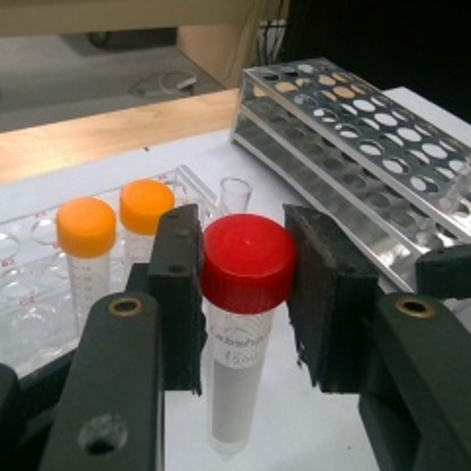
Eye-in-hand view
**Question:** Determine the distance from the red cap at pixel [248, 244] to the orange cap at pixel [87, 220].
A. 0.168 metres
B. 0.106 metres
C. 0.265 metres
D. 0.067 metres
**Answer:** D. 0.067 metres

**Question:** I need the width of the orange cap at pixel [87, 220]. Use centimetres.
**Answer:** 1.9 centimetres

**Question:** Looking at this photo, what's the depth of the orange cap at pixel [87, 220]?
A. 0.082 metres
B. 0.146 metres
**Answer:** B. 0.146 metres

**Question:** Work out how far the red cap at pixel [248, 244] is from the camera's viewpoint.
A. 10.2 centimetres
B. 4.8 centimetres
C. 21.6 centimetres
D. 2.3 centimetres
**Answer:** A. 10.2 centimetres

